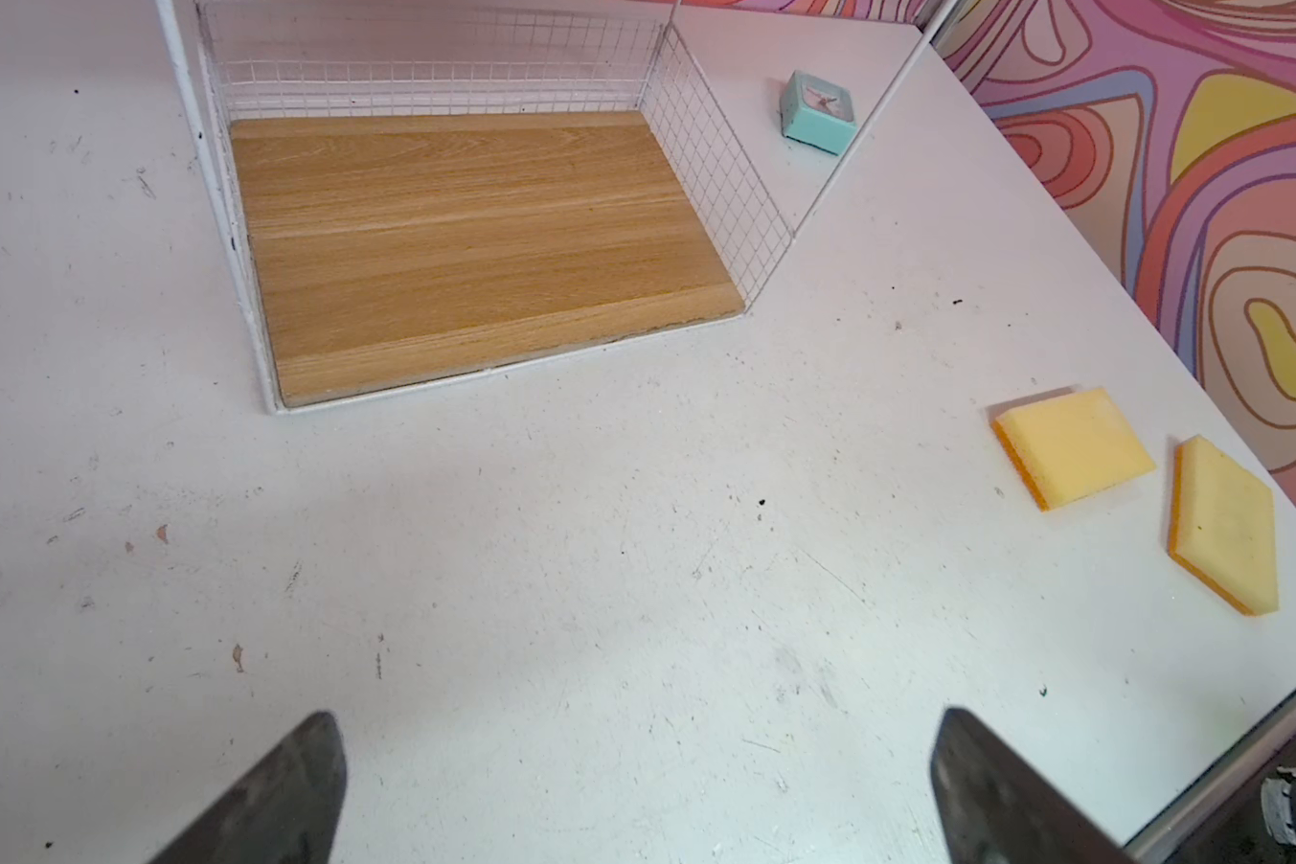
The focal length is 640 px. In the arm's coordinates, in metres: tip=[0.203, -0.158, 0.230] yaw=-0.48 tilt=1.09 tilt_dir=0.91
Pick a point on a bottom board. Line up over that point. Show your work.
Bottom board: at (469, 238)
Going straight down, the gripper lands at: (460, 820)
Gap right in the image ≈ -0.036 m
Gap up in the image ≈ 0.287 m
Image right, in the arm's axes = (cos(yaw), sin(yaw)) = (cos(-0.48), sin(-0.48)) = (0.887, -0.462)
Image up, in the arm's axes = (-sin(yaw), cos(yaw)) = (0.462, 0.887)
Move = gap right · image right + gap up · image up = -0.036 · (0.887, -0.462) + 0.287 · (0.462, 0.887) = (0.101, 0.271) m
Goal = tip + move = (0.203, -0.158) + (0.101, 0.271) = (0.304, 0.113) m
Distance to move = √(0.101² + 0.271²) = 0.289 m
Lined up to begin with (within 0.02 m)? 0.289 ≥ 0.02, so no
